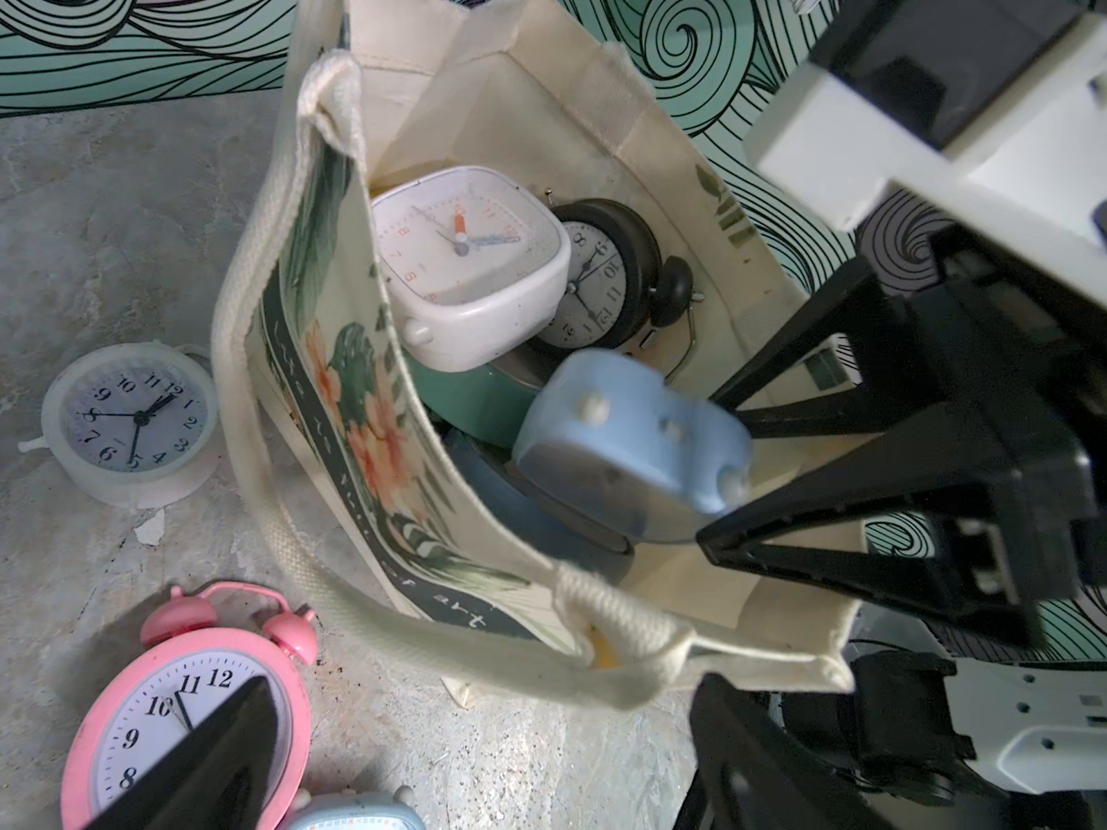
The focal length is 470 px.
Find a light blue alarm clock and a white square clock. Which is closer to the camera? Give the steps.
Light blue alarm clock: at (635, 444), depth ~ 18.4 cm
White square clock: at (468, 267), depth ~ 22.2 cm
Compare the depths: 18.4 < 22.2
Closer to the camera: light blue alarm clock
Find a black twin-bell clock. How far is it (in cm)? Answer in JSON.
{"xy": [605, 281], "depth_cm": 26.5}
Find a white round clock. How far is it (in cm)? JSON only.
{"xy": [131, 424], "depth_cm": 27.2}
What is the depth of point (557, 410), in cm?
19.4
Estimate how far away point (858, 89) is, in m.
0.094
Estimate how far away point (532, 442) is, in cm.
20.1
